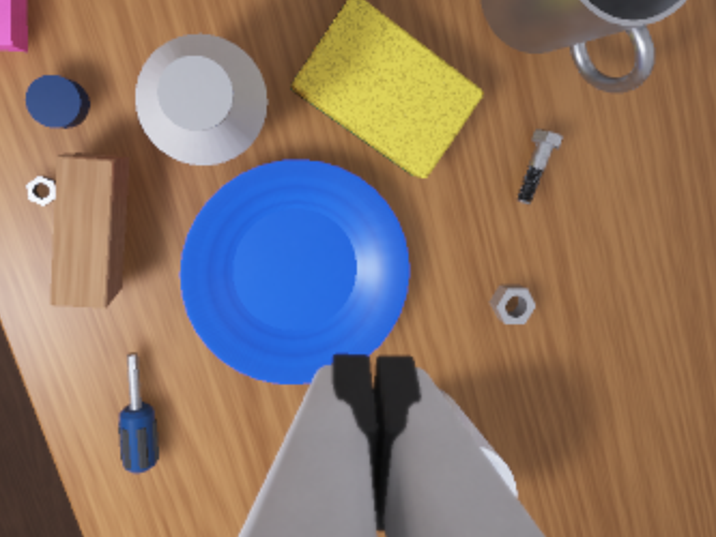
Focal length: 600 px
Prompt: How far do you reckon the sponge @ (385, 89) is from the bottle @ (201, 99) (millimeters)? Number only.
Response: 165

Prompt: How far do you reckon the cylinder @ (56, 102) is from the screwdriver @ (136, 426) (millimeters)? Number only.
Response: 210

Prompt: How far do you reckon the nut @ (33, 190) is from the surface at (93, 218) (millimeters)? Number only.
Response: 63

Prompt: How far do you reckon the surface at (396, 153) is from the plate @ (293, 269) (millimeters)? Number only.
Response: 105

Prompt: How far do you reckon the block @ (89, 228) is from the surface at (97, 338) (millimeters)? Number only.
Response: 96

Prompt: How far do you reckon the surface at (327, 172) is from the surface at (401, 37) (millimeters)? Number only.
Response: 96

